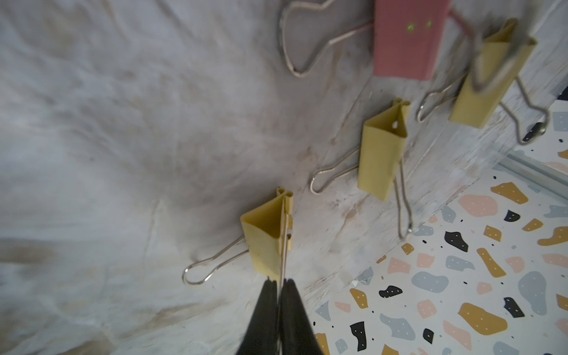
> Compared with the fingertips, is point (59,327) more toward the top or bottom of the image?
bottom
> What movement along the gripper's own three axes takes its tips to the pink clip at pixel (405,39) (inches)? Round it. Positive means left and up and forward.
-2, 4, 1
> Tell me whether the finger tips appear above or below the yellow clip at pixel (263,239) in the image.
below
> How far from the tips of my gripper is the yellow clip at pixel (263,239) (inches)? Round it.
1
